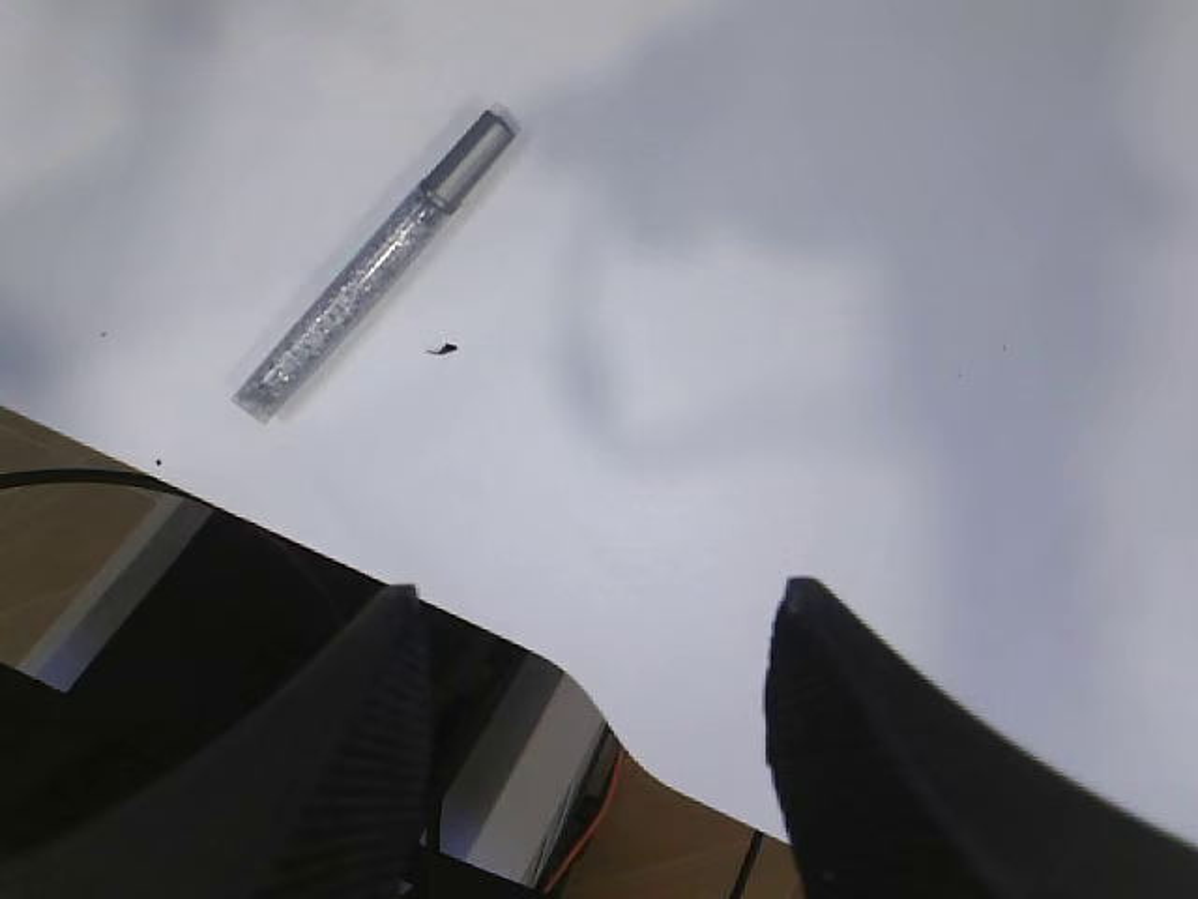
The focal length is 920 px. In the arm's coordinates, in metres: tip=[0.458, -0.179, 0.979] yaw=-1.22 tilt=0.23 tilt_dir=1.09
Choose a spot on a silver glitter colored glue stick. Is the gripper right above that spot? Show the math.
Silver glitter colored glue stick: pixel (401, 238)
Going straight down, the gripper lands at: (670, 346)
Gap right in the picture ≈ -0.085 m
Gap up in the picture ≈ 0.034 m
Picture right, in the arm's axes = (cos(yaw), sin(yaw)) = (cos(-1.22), sin(-1.22)) = (0.344, -0.939)
Picture up, in the arm's axes = (-sin(yaw), cos(yaw)) = (0.939, 0.344)
Move = gap right × picture right + gap up × picture up = -0.085 × (0.344, -0.939) + 0.034 × (0.939, 0.344) = (0.003, 0.092) m
Goal = tip + move = (0.458, -0.179) + (0.003, 0.092) = (0.461, -0.087) m
Length of the move = √(0.003² + 0.092²) = 0.092 m
Lined up (within 0.02 m)? 0.092 ≥ 0.02, so no
